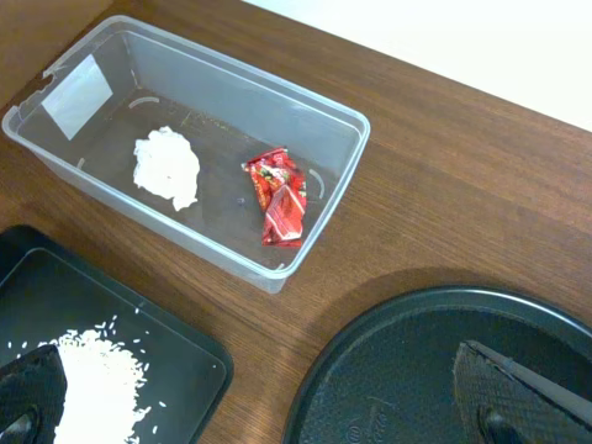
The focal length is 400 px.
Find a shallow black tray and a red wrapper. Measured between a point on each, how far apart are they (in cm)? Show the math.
Shallow black tray: at (30, 291), depth ~ 40.1 cm
Red wrapper: at (276, 174), depth ~ 42.8 cm
Offset in the image plane ~ 27.7 cm
Depth offset = 42.8 - 40.1 = 2.7 cm
Distance = sqrt(offset in the image plane**2 + depth offset**2) = sqrt(27.7**2 + 2.7**2) = 27.8 cm
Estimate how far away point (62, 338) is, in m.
0.382
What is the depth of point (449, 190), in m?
0.460
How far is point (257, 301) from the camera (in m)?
0.405
